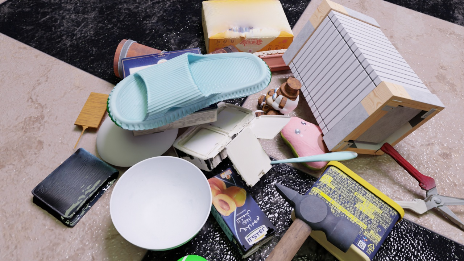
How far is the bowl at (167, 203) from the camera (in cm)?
50.6
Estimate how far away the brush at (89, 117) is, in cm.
62.8
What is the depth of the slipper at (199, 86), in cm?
52.6
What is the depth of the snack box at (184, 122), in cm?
57.9
